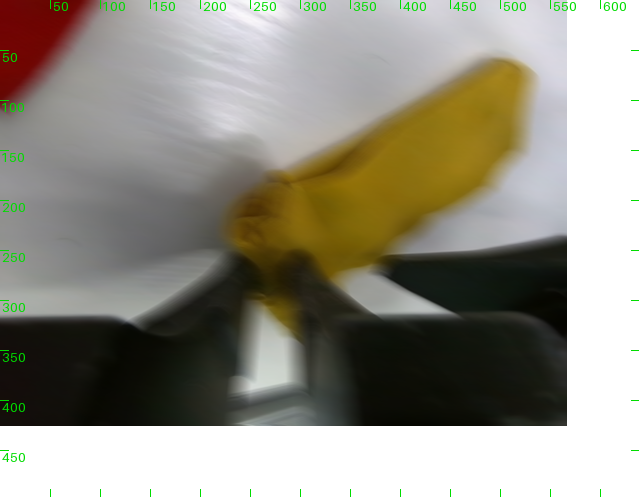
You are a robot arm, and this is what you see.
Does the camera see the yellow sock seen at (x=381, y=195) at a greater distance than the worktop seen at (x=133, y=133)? yes
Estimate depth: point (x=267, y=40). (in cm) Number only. 11.4
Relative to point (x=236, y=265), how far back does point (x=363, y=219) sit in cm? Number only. 5.1
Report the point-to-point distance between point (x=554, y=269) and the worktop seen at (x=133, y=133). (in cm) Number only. 17.2
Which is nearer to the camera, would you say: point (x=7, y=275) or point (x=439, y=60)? point (x=7, y=275)
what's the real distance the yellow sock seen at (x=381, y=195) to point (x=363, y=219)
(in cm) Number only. 1.5
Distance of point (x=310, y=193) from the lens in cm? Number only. 14.8
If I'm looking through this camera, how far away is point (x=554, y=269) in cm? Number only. 14.4
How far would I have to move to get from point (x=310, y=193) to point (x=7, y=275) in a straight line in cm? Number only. 11.2
